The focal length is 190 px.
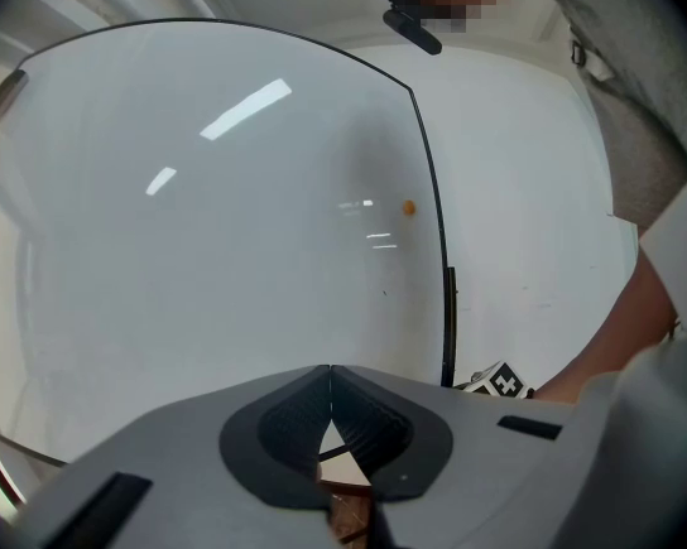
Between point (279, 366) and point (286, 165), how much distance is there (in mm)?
277

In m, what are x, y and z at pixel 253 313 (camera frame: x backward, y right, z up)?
(-0.218, -0.111, -0.049)

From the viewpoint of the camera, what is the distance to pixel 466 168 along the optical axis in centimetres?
57.9

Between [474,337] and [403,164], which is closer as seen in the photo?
[403,164]

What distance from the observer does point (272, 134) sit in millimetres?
229

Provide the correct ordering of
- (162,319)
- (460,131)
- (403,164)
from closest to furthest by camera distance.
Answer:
(162,319)
(403,164)
(460,131)

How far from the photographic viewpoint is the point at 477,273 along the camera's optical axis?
59.1 centimetres

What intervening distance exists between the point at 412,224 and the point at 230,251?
328mm

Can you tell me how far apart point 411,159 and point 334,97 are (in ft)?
0.715

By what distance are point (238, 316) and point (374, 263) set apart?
0.217 meters

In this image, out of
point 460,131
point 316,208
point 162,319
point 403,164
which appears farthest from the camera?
point 460,131

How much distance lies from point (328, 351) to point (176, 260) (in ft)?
0.765

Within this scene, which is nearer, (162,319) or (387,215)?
(162,319)

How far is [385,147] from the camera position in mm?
350

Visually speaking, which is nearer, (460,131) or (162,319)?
(162,319)

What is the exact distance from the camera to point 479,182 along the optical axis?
60.8 centimetres

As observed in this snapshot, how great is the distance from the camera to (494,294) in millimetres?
604

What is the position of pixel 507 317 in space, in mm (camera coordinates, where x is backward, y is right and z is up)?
(-587, 616, -162)

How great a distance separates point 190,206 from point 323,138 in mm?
227

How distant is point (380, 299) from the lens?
12.40 inches

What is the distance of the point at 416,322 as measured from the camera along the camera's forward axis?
359mm

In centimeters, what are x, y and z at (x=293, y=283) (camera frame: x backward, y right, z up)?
(-24.4, -6.5, -1.2)

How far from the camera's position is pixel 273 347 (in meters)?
0.229
